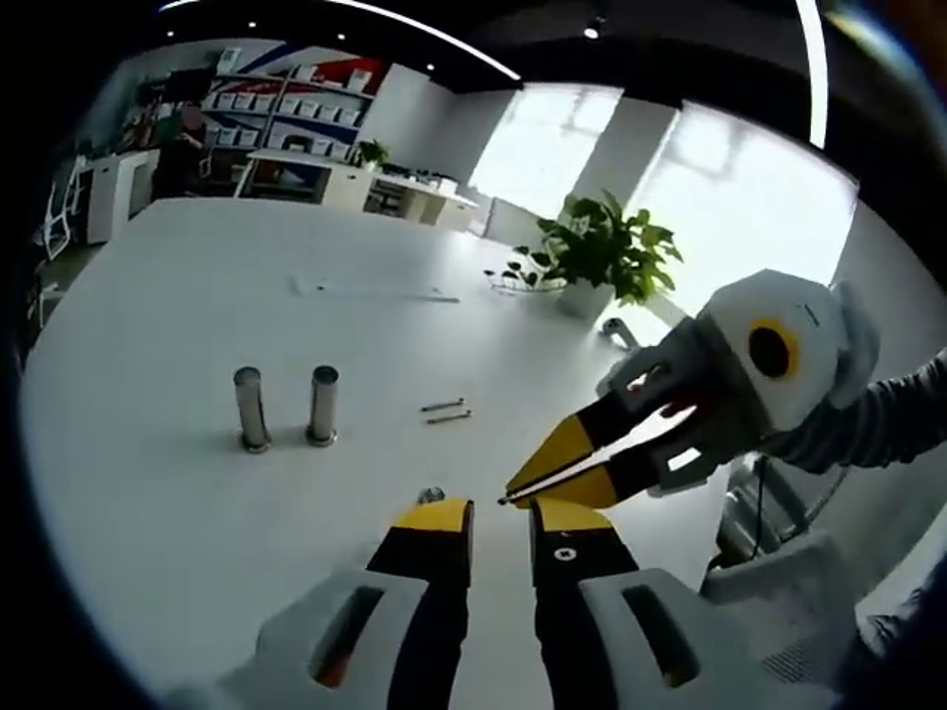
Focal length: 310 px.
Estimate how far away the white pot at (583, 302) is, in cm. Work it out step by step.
Physical size ≈ 11.8 cm
Edge pixels: (564, 290), (604, 306)
Apparent size = √((604 - 564)² + (306 - 290)²) = 43 px
Distance = focal length × physical size / apparent size = 310 × 11.8 / 43 = 85.1 cm
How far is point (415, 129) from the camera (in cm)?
417.5
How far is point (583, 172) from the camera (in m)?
2.49
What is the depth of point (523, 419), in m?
0.36
